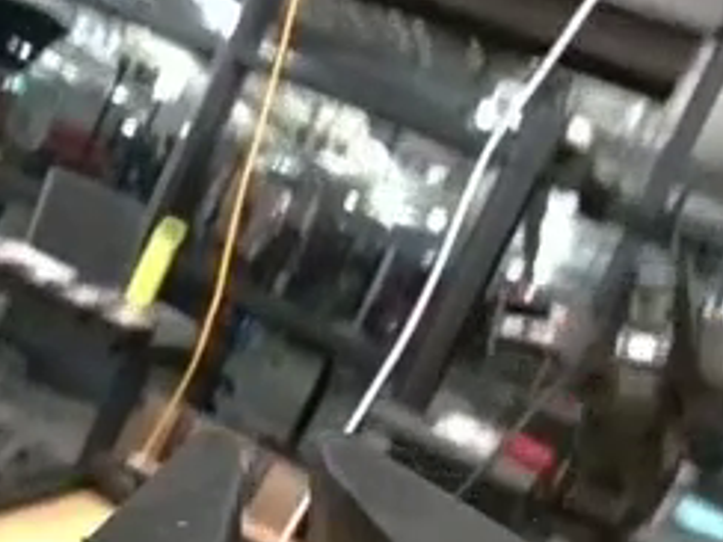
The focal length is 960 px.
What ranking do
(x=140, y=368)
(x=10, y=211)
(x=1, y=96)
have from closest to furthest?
(x=140, y=368) < (x=10, y=211) < (x=1, y=96)

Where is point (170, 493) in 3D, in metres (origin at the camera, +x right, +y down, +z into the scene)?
(-0.017, 0.020, 0.084)

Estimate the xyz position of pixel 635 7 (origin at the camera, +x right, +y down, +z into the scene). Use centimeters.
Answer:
(86.7, -85.8, 340.8)

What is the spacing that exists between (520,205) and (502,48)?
2569mm

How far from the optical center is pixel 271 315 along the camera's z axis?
3832 mm

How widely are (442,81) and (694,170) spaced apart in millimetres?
915

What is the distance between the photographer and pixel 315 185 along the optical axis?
12.471ft

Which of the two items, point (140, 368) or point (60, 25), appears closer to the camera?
point (140, 368)

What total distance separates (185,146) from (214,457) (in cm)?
377.3

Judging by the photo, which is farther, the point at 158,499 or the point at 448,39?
the point at 448,39

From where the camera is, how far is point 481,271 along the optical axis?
3.875ft

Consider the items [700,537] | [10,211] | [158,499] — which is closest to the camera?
[158,499]

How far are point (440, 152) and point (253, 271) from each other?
842mm

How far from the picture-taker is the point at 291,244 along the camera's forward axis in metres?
3.817

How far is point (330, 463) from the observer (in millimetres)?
97

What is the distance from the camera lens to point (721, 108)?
3.466 m

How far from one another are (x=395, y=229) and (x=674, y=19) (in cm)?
115.3

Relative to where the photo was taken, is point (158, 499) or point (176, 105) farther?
point (176, 105)

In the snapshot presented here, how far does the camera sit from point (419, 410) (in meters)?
1.181

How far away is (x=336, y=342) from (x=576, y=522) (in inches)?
119.37

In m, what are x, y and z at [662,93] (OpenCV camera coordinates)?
(0.978, -0.592, 3.505)

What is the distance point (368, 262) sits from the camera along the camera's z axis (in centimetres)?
379.1

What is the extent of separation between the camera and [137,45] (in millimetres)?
3820
